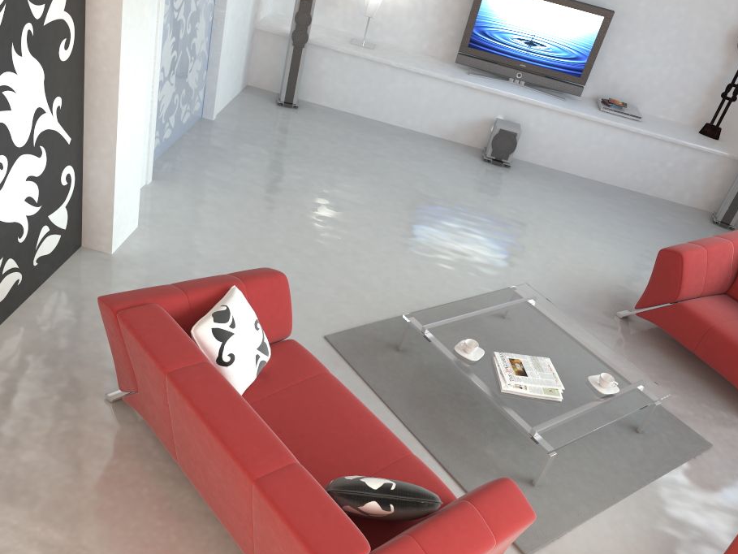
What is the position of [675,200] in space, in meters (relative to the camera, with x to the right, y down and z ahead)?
(3.21, -0.80, 7.67)

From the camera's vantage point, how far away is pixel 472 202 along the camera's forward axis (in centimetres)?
647

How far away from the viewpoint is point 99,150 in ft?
13.7

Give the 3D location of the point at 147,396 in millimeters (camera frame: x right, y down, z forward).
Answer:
(-935, 502, 3007)

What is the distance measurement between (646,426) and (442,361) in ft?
4.07

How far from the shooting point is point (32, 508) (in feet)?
9.53

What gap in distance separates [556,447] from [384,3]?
18.4 ft

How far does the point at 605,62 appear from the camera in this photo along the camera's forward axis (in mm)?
7648

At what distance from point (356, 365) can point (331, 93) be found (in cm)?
424

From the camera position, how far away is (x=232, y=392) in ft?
8.84

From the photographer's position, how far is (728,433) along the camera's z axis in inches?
176

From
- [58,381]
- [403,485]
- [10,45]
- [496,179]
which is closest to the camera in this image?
[403,485]

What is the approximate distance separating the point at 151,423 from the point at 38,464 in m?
0.51

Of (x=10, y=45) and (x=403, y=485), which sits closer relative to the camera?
(x=403, y=485)

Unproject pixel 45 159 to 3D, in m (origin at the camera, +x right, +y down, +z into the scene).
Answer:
(-1.71, -0.62, 3.77)

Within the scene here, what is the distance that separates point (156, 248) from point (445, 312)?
193 centimetres

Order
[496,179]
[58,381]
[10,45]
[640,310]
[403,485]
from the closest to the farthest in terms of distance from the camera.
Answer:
[403,485] < [10,45] < [58,381] < [640,310] < [496,179]

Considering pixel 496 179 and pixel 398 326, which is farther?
pixel 496 179

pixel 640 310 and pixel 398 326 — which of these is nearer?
pixel 398 326

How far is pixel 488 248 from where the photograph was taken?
5.79 meters

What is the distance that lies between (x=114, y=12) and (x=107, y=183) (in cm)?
100

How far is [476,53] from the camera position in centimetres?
754

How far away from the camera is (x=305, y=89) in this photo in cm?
762
